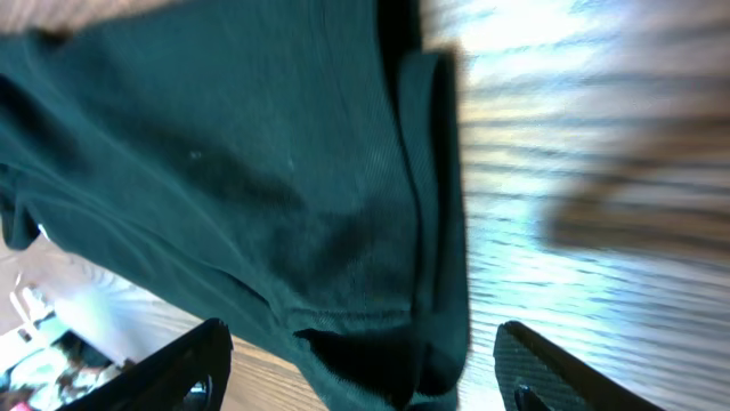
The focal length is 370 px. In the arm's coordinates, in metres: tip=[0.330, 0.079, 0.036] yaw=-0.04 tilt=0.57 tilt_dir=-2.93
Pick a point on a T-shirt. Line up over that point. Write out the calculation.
T-shirt: pixel (229, 150)
Where the gripper would land: (409, 275)
Error right in the image ≈ -0.082 m
Error up in the image ≈ 0.020 m
Image right, in the arm's axes = (cos(yaw), sin(yaw)) = (cos(-0.04), sin(-0.04)) = (0.999, -0.040)
Image up, in the arm's axes = (-sin(yaw), cos(yaw)) = (0.040, 0.999)
Move = error right × image right + error up × image up = -0.082 × (0.999, -0.040) + 0.020 × (0.040, 0.999) = (-0.081, 0.023) m
Target = tip + move = (0.330, 0.079) + (-0.081, 0.023) = (0.249, 0.102) m
Length of the move = √((-0.081)² + 0.023²) = 0.084 m
Lined up to begin with (within 0.02 m)? 0.084 ≥ 0.02, so no
